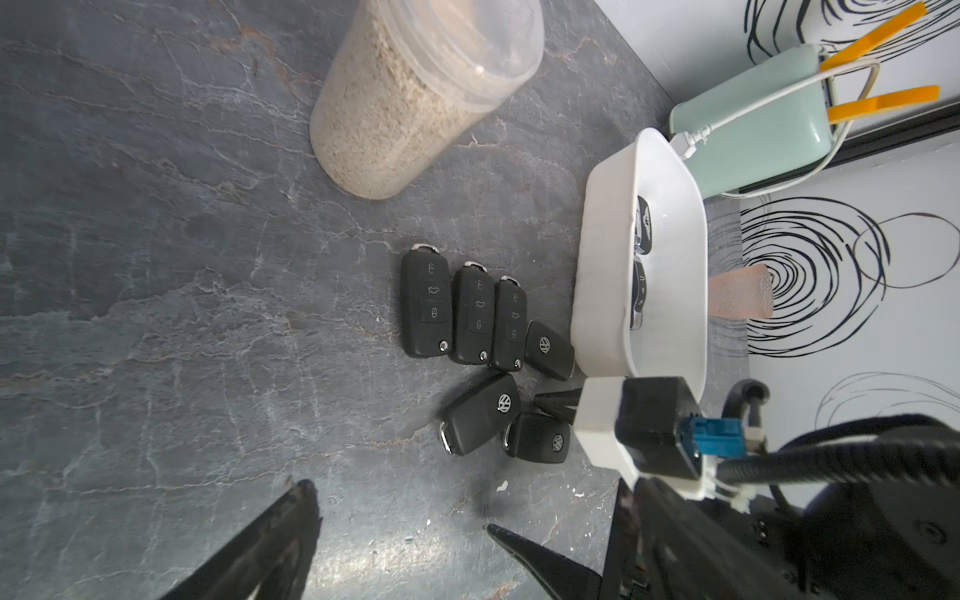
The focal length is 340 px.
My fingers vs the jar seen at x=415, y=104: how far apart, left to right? 24 millimetres to the left to line up with the jar seen at x=415, y=104.
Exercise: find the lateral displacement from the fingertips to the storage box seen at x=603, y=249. Looks like 115 millimetres to the right.
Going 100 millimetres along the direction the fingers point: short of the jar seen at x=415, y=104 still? No
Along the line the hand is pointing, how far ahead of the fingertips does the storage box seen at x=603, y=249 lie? 230 millimetres.
